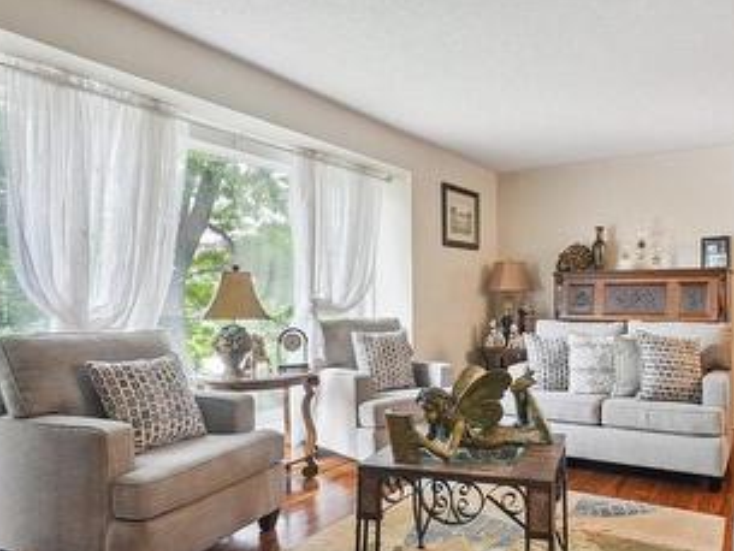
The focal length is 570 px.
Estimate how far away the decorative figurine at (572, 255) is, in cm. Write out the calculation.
Endpoints: (555, 263), (594, 263)
Real size ~ 36.6 cm
Apparent size = 594 - 555 = 39 px
Depth = focal length * real size / apparent size = 570 * 36.6 / 39 = 534.9 cm
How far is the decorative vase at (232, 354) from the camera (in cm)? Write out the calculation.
Endpoints: (233, 323), (233, 378)
Real size ~ 29.6 cm
Apparent size = 378 - 323 = 55 px
Depth = focal length * real size / apparent size = 570 * 29.6 / 55 = 306.8 cm
